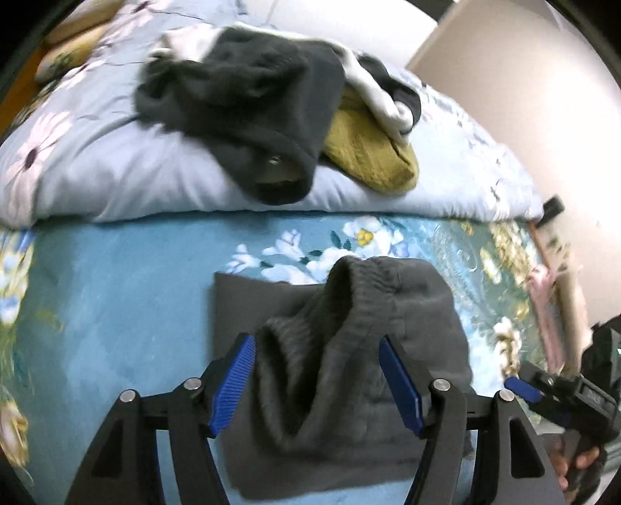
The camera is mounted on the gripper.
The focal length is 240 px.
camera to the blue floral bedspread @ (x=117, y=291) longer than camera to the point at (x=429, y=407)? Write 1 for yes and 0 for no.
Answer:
1
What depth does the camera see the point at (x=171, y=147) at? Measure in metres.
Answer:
0.193 metres
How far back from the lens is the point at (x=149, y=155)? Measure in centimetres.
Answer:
18.3 centimetres
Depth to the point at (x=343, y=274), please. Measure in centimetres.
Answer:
18.1 centimetres
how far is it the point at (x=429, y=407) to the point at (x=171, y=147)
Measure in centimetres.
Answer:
28.8 centimetres
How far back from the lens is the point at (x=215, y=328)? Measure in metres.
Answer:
0.186 metres
